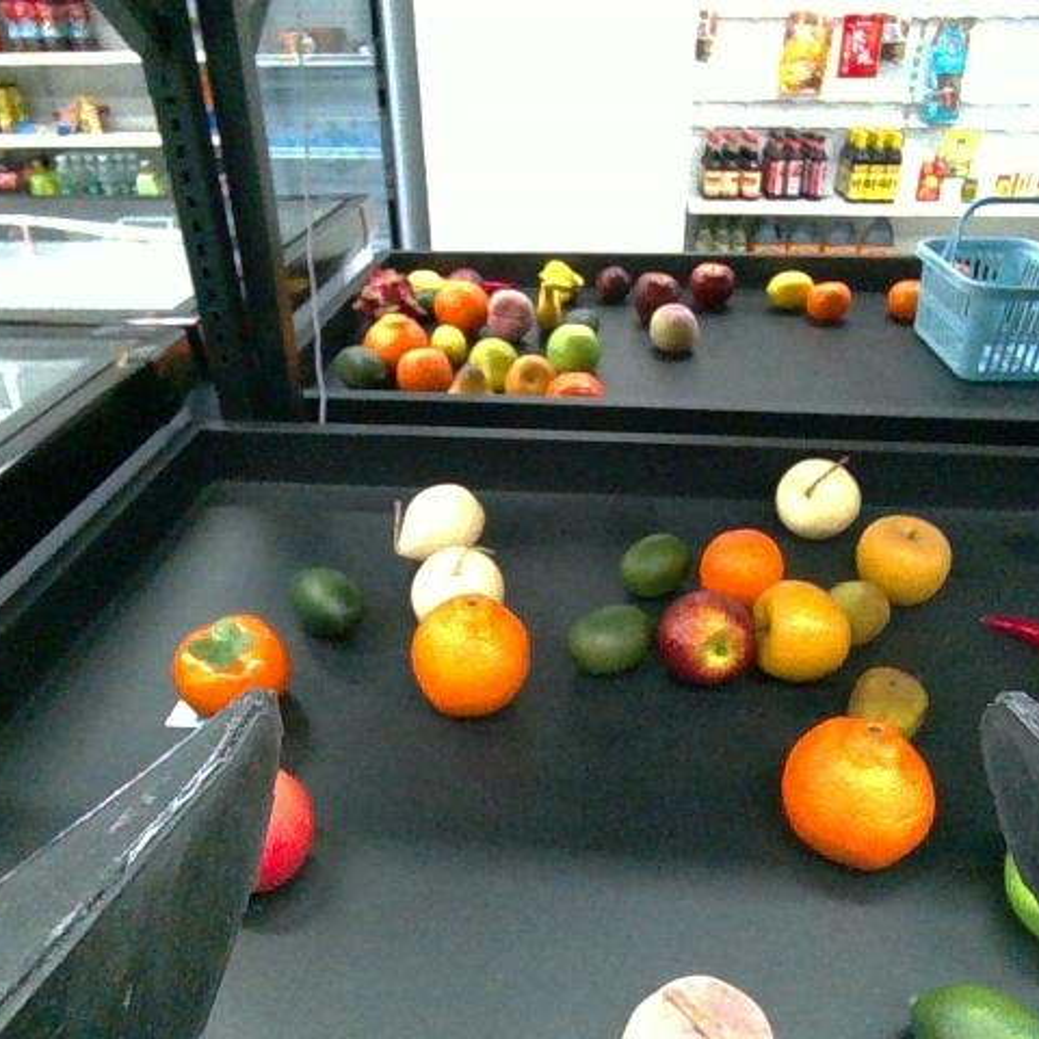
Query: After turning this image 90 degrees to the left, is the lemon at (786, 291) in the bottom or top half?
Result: top
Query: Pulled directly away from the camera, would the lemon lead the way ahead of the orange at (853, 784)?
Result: yes
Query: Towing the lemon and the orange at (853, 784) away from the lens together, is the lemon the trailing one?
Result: no
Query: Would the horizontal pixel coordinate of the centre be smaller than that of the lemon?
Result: yes
